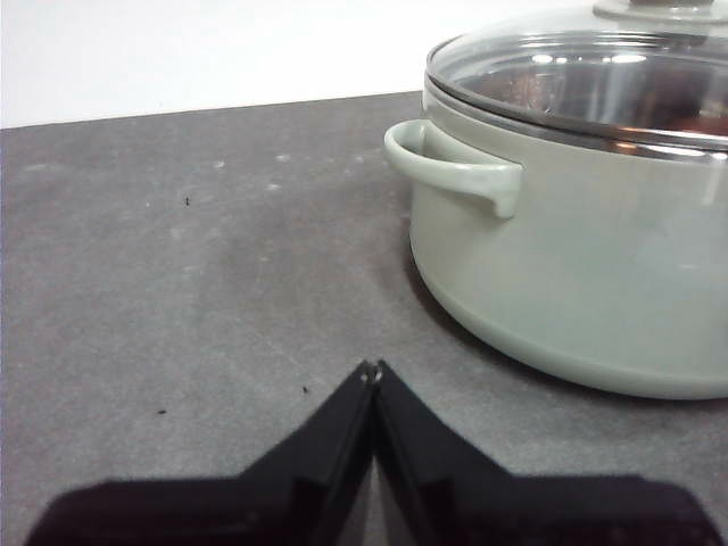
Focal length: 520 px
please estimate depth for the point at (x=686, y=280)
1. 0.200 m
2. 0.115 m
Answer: 1.
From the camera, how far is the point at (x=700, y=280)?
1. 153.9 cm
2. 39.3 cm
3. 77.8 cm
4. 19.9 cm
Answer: 4.
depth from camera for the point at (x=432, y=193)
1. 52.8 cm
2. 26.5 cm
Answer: 2.
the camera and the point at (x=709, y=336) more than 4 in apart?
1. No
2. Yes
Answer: 2.
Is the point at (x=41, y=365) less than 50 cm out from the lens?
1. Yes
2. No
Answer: 1.
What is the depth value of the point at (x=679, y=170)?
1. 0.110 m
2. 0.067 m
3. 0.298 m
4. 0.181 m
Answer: 4.
